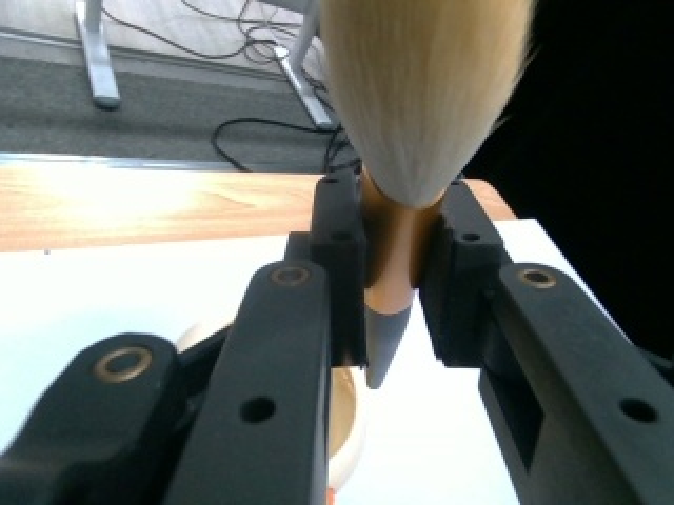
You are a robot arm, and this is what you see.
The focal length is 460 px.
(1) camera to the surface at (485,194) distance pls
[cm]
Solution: It's roughly 68.6 centimeters from the lens.
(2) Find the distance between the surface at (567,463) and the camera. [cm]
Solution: That's 5.7 centimeters.
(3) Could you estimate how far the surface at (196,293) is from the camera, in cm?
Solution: I'd say 33.9 centimeters.
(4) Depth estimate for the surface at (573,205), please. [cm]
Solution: I'd estimate 132.5 centimeters.
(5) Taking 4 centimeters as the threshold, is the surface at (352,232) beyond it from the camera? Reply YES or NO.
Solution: YES
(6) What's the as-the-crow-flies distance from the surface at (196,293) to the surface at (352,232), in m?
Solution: It's about 0.272 meters.
